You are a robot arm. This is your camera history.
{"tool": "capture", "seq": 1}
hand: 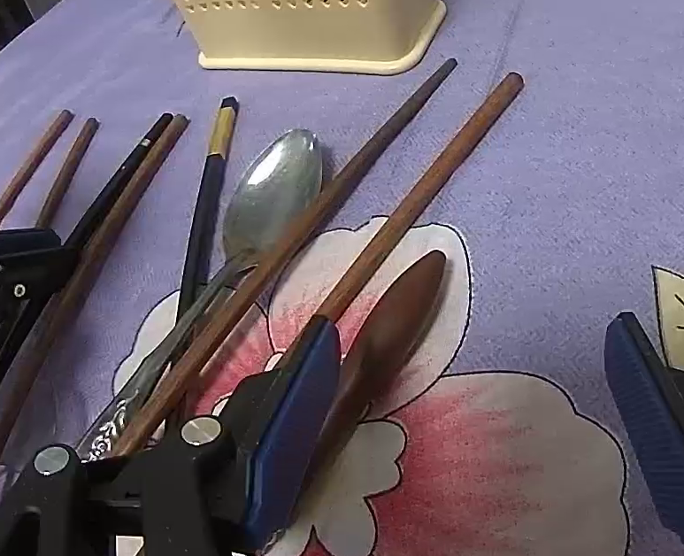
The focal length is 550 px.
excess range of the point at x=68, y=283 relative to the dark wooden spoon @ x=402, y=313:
2.3 inches
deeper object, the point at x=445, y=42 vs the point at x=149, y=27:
the point at x=149, y=27
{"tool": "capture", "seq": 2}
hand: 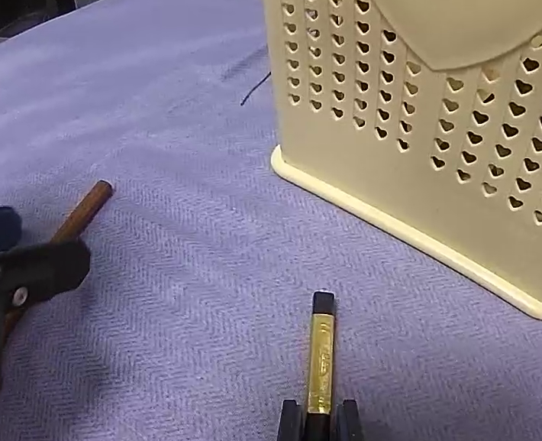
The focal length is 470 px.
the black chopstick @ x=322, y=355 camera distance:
5.2 inches
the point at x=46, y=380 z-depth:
5.3 inches
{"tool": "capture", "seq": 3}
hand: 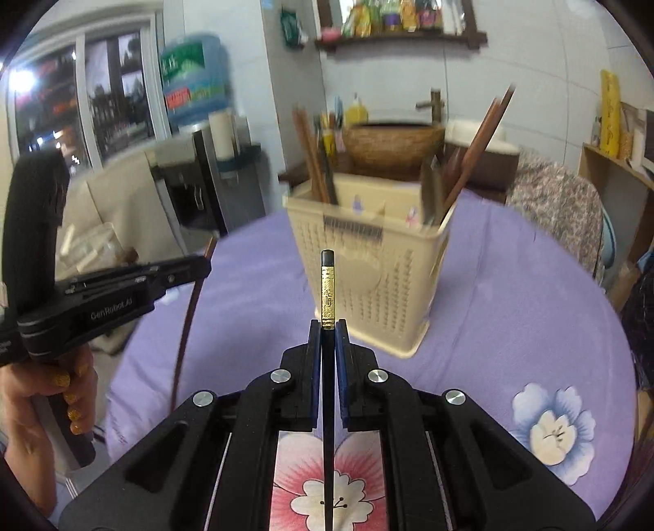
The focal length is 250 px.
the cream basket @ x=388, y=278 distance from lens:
7.7 inches
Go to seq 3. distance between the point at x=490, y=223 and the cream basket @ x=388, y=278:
14.4 inches
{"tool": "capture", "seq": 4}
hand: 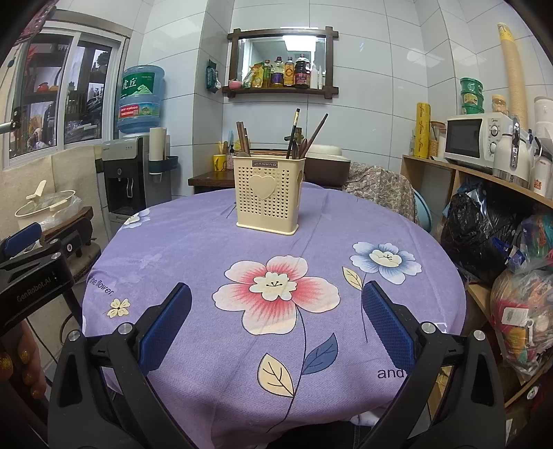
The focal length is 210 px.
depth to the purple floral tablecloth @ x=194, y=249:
14.5 inches
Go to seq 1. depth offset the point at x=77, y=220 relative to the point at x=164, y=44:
-2.7 inches
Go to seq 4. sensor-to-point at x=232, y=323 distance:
8.6 inches
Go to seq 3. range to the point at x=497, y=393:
7.2 inches
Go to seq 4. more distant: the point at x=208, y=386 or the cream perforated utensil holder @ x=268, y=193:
the cream perforated utensil holder @ x=268, y=193
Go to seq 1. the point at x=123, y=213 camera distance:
9.1 inches
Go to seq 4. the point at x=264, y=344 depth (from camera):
7.6 inches
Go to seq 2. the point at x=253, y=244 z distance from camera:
6.6 inches
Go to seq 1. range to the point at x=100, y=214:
9.1 inches
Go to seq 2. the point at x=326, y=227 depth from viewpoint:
6.8 inches
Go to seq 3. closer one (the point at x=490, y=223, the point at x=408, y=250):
the point at x=408, y=250
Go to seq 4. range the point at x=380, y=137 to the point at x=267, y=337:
56.7 inches
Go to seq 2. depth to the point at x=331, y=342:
5.3 inches
